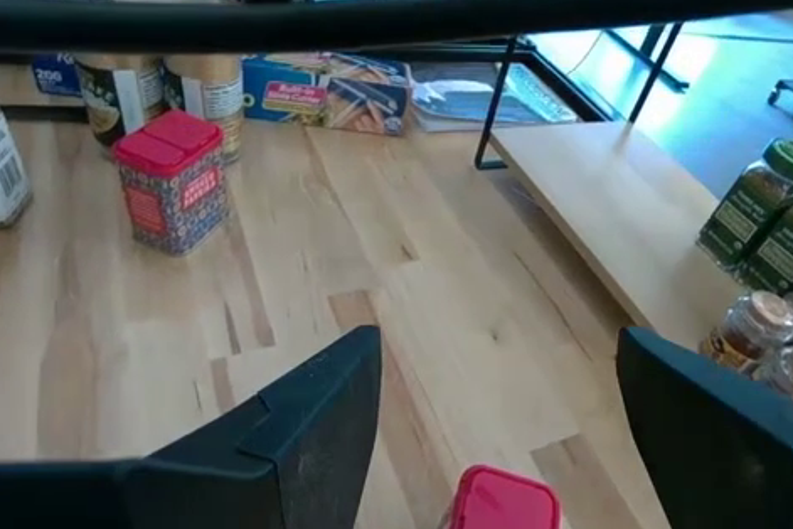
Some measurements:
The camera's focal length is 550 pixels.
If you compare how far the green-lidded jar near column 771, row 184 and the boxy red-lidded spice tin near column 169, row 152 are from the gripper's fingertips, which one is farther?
The green-lidded jar

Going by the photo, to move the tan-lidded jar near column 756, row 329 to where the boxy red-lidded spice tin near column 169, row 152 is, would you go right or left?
Left

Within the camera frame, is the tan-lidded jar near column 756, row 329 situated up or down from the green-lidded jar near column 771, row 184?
Down

